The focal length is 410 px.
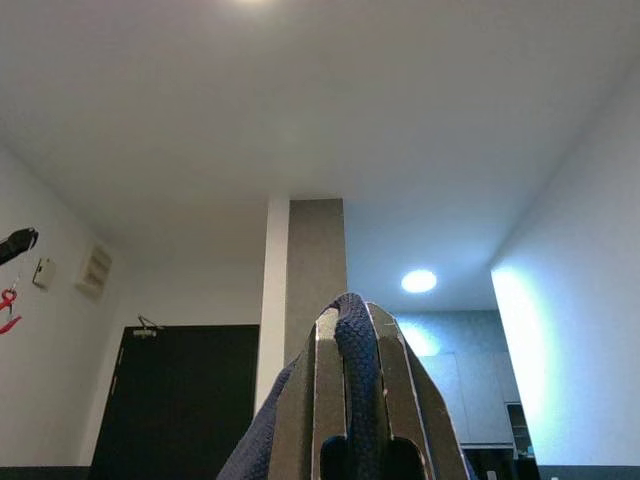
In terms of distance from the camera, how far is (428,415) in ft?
0.232

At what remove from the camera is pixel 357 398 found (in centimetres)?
7.5

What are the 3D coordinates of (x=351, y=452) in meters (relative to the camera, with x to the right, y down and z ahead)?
(0.005, 0.036, 0.068)

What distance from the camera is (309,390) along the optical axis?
7.5 centimetres

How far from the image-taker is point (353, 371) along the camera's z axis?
78 millimetres

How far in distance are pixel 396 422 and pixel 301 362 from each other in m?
0.022

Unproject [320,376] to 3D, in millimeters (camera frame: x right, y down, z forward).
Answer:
(0, 26, 76)

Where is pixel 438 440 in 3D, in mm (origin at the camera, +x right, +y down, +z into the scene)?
(19, 33, 66)

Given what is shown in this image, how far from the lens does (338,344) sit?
84mm

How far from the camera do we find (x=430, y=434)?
6.7cm

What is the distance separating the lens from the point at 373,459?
2.69 inches

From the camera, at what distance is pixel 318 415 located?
69mm

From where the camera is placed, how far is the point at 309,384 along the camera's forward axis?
0.249 feet
